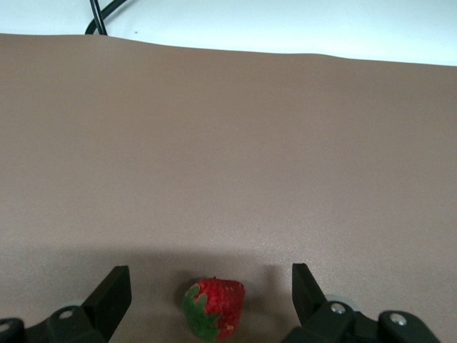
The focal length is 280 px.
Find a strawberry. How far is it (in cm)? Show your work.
Pixel: (213, 301)
Endpoints: (183, 304), (240, 314)
Apparent size = √((240 − 183)² + (314 − 304)²) = 58 px
Physical size ≈ 3.1 cm
Depth = focal length × physical size ÷ apparent size = 280 × 3.1 ÷ 58 = 15.0 cm
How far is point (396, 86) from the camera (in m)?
0.220
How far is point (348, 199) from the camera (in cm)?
18.7
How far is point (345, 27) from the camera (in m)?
0.250
